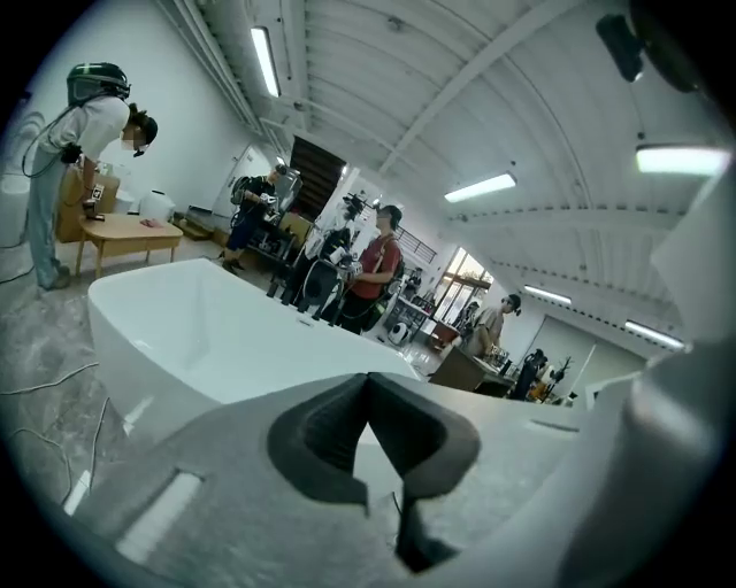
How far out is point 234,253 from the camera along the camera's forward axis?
6.832 feet

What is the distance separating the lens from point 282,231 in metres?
2.546

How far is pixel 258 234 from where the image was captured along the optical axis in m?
2.524

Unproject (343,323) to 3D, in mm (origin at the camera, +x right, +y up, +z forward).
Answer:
(-220, -307, 1513)

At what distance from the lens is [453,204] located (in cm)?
285.2

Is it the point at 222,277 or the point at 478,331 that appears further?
the point at 478,331

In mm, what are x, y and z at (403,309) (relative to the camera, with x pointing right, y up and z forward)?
(754, -446, 3674)

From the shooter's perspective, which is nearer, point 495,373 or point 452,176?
point 495,373

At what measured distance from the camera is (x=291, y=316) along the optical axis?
0.872 m

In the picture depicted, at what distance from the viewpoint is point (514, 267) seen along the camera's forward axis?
337.6cm

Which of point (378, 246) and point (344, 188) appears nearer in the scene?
point (378, 246)

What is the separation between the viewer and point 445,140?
1608mm

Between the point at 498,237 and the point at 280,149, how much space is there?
16.818 feet

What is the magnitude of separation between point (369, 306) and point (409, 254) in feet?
12.427

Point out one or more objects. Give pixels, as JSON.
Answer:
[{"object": "bathtub", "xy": [219, 345]}]

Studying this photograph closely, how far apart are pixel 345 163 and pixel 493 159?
2.699m

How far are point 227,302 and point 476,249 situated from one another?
4.609 meters

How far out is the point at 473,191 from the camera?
5.926ft
